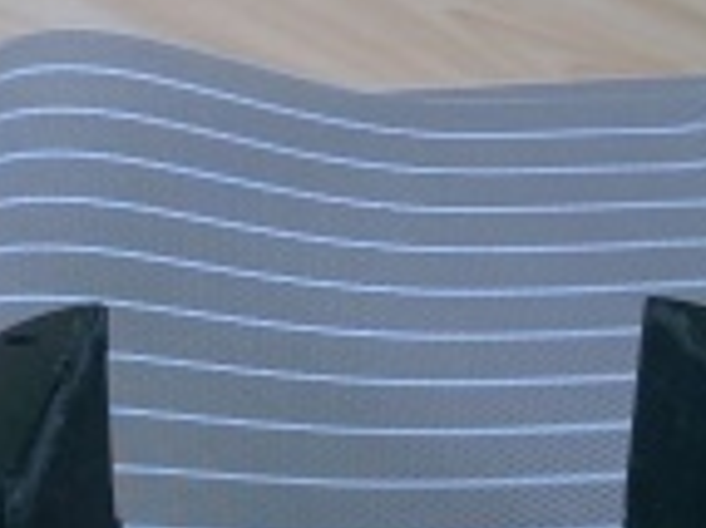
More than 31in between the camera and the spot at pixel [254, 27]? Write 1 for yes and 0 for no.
0
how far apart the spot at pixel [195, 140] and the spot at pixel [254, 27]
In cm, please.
4.7cm
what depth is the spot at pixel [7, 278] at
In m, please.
0.266m
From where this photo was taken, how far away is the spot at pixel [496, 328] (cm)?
26.8cm
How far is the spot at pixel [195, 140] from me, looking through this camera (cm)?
29.4cm
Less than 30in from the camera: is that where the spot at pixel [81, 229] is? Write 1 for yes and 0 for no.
1
